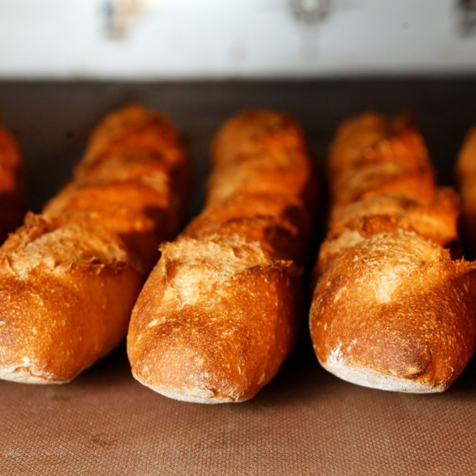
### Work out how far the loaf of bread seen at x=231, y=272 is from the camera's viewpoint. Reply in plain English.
The distance from the camera to the loaf of bread seen at x=231, y=272 is 656 mm.

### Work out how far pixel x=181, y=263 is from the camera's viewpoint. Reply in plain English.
The distance from the camera to pixel x=181, y=263 is 664 mm.

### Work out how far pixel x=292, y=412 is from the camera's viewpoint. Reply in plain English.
The distance from the camera to pixel x=292, y=412 is 648 mm.

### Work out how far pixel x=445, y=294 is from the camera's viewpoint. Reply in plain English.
The distance from the camera to pixel x=445, y=294 is 639 mm.

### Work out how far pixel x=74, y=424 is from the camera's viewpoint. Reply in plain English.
The distance from the camera to pixel x=74, y=424 is 643 mm.

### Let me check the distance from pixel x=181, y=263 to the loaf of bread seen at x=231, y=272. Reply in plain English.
The 3D distance between pixel x=181, y=263 and the loaf of bread seen at x=231, y=272 comes to 28 mm.

